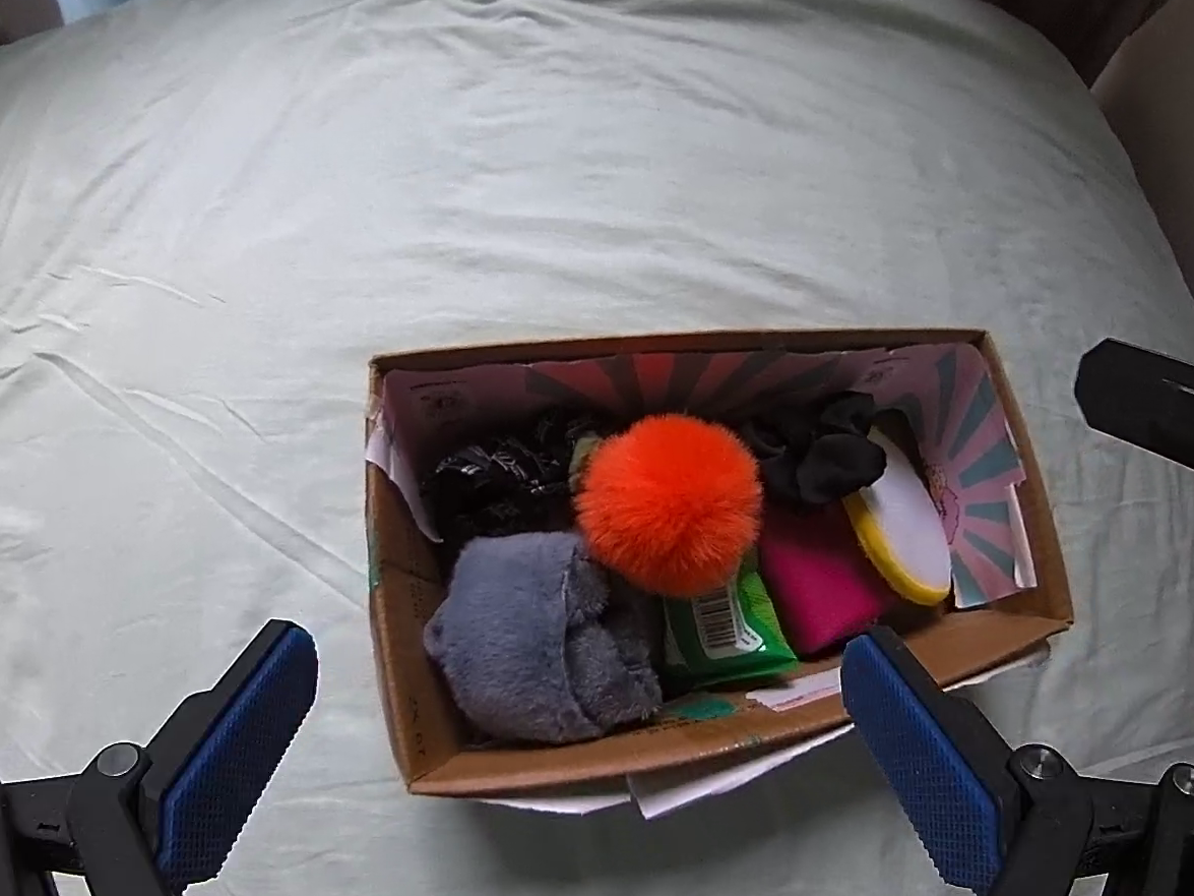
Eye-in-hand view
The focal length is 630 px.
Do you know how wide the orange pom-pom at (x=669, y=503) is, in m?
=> 0.075
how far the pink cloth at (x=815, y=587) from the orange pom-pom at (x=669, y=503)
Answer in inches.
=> 4.4
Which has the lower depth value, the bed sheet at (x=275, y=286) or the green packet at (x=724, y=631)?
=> green packet
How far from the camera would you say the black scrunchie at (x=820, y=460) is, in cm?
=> 28.0
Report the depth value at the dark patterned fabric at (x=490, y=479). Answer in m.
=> 0.277
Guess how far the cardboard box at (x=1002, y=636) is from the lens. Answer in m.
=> 0.251
